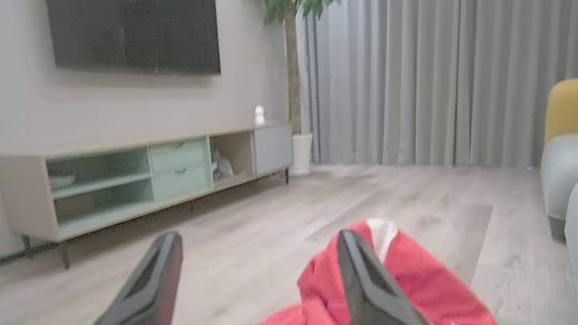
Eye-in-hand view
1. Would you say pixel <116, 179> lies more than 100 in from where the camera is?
No.
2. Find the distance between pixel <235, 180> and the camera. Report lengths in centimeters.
Close to 262.1 cm.
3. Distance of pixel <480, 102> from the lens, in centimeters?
Depth: 341.8 cm.
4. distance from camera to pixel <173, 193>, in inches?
Pixel <173, 193> sits about 82.2 in away.
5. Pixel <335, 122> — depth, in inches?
The depth is 158.4 in.
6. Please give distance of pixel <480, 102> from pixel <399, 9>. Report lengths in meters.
Just about 1.056 m.
